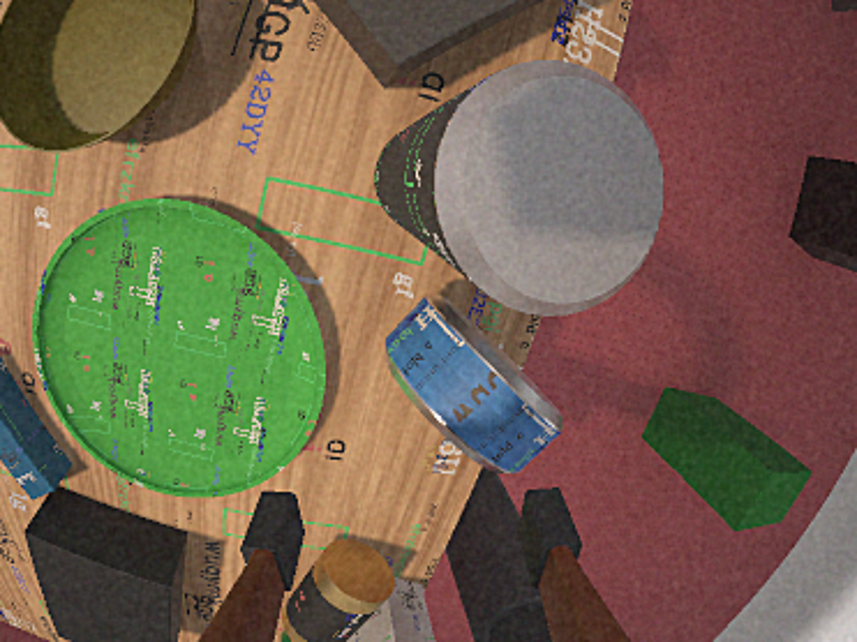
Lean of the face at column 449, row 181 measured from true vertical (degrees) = 45
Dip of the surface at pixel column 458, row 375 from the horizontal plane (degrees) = 40
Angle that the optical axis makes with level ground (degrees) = 68
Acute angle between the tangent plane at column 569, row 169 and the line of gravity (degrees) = 90
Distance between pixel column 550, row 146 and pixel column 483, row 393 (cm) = 9.6
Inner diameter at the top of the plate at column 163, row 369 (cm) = 16.1
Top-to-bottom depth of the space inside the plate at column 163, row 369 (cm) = 1.0
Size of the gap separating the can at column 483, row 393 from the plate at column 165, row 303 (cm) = 3.2
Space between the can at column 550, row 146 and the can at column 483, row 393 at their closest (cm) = 2.1
